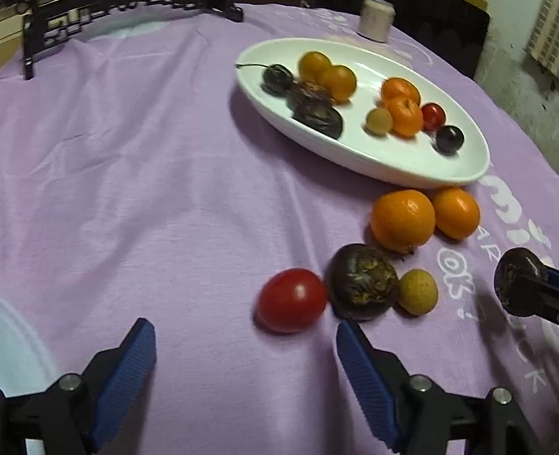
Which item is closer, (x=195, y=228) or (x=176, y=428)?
(x=176, y=428)

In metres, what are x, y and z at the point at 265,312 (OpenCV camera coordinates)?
(-0.006, 0.037, 0.130)

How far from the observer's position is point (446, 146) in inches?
9.96

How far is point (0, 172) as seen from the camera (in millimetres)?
168

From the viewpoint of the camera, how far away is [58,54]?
0.33 metres

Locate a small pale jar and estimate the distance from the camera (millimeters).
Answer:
[376, 17], 471 millimeters

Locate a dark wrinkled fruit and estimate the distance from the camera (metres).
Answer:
(365,282), 0.142 metres

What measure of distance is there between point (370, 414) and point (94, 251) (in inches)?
5.96

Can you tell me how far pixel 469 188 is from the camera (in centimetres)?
24.9

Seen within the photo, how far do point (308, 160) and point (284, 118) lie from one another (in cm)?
4.2

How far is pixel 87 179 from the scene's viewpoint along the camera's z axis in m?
0.17

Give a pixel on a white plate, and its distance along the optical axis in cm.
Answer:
[395, 164], 17.9 cm

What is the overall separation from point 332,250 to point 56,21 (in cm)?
52.8

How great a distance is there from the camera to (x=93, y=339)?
0.374 feet

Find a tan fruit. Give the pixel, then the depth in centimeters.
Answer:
(418,291), 15.0 centimeters

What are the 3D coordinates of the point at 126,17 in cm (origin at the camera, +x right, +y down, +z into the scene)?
(-25.3, -37.4, 39.2)

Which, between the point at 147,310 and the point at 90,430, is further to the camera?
the point at 147,310

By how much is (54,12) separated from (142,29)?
6.46 inches

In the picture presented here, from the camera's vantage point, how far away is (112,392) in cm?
6.5

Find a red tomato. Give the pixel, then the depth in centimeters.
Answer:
(291, 299), 12.8 centimeters

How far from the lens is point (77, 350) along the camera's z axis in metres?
0.11

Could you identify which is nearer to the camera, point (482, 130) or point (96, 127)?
point (96, 127)
